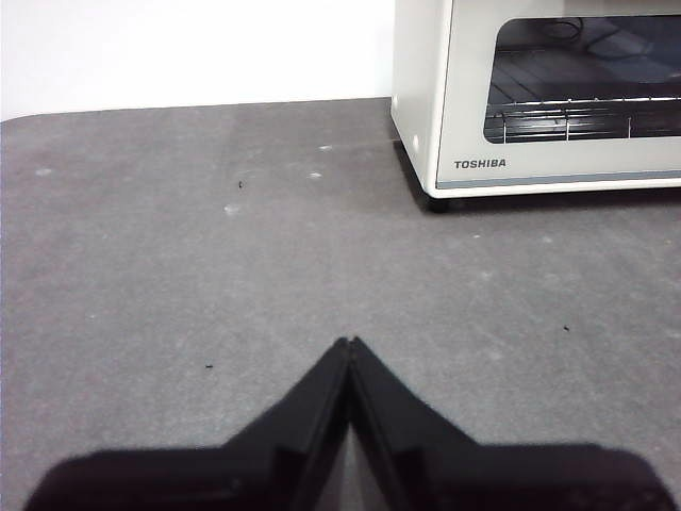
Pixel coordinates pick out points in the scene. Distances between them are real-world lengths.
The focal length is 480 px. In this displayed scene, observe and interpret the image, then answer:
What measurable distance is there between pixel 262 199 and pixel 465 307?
22.4 centimetres

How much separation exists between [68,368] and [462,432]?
0.890 feet

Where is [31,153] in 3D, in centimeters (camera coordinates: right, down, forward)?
(-36.1, -11.7, 55.3)

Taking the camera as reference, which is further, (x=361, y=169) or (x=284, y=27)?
(x=284, y=27)

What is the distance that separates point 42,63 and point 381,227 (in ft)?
1.789

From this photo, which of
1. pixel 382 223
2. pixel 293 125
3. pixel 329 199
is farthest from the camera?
pixel 293 125

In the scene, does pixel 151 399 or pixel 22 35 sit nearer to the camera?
pixel 151 399

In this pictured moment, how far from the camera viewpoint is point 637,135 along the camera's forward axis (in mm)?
385

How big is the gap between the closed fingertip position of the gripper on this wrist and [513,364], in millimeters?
186

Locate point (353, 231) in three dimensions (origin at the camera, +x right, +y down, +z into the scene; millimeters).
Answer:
(5, -21, 405)

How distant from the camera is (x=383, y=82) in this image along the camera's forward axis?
71.4 cm

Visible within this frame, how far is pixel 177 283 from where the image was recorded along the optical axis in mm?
346

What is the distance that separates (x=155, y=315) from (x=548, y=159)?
318 millimetres

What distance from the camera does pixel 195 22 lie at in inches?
25.20

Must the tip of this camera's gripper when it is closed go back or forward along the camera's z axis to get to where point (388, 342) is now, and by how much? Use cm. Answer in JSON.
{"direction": "forward", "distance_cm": 17.3}

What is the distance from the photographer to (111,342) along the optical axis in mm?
298

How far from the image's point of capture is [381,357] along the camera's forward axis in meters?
0.286

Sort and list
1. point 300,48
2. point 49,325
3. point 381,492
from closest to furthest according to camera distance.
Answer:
point 381,492
point 49,325
point 300,48

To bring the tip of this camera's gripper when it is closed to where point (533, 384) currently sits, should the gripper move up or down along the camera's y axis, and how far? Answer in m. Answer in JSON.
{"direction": "down", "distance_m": 0.041}

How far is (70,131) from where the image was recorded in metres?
0.613

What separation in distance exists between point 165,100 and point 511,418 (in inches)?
25.06

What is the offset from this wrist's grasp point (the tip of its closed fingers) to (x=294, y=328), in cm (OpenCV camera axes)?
(-3.5, 1.6, 18.4)

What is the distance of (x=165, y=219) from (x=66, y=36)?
387mm

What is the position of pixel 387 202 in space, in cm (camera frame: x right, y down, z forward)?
(3.6, -5.0, 44.7)

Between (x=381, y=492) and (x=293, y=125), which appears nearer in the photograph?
(x=381, y=492)

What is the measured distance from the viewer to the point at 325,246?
0.385m

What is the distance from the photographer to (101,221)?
1.380ft
